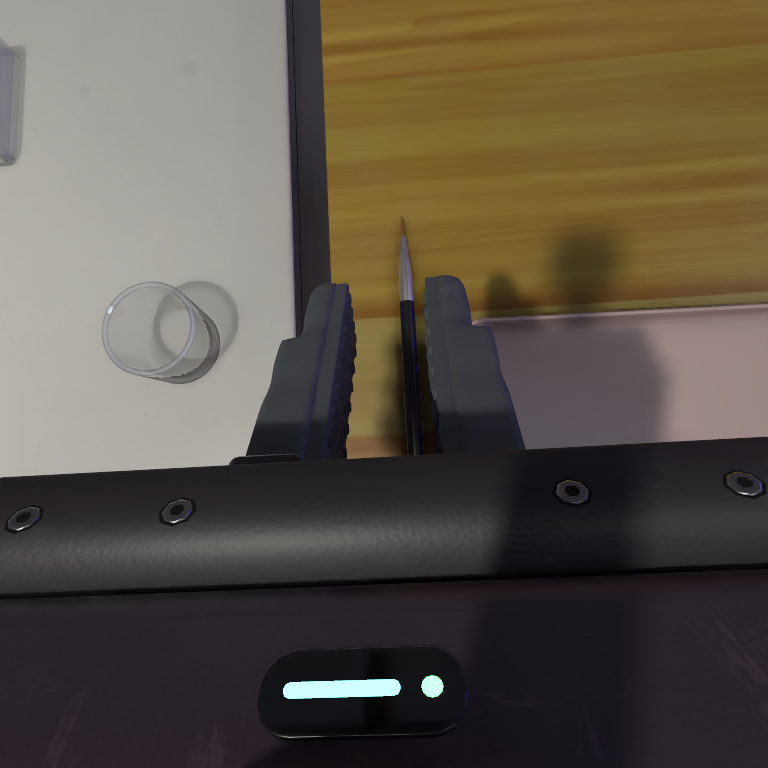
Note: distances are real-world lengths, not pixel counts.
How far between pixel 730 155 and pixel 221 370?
0.994ft

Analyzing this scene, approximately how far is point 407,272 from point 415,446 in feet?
0.288

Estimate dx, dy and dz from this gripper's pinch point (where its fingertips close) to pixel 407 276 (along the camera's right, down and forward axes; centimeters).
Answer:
(1.0, -3.3, 12.4)

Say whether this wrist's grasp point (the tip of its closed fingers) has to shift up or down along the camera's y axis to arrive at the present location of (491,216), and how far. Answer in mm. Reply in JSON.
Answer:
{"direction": "up", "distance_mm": 66}

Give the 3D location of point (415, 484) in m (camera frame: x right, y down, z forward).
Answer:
(0.004, 0.013, 0.074)

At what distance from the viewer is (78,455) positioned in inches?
13.52

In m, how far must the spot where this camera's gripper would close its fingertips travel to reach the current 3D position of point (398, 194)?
0.160

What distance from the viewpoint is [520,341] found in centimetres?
27.0

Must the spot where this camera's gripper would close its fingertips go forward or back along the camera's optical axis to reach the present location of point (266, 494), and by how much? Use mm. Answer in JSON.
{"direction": "back", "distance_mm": 88}

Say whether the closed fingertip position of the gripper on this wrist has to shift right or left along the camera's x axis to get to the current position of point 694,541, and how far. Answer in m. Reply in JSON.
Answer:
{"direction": "right", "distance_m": 0.033}

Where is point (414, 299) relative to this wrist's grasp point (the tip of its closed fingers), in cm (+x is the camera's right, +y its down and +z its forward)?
(1.4, -2.3, 13.0)

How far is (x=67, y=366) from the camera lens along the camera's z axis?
352 mm

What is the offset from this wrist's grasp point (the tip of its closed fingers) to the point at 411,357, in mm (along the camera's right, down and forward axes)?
(12, 8, 117)

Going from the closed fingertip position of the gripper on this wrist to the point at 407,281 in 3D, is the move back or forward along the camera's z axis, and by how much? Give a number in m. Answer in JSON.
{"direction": "forward", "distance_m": 0.124}

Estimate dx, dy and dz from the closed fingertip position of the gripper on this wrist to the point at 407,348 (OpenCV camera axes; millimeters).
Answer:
(10, 3, 118)

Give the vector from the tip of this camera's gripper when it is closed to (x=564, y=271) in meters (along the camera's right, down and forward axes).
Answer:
(0.090, -0.036, 0.126)

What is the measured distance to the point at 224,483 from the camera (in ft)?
0.253

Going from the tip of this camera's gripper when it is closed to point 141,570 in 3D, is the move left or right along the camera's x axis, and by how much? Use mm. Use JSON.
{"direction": "left", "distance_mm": 30}

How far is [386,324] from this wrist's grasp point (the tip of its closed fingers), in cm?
12.9
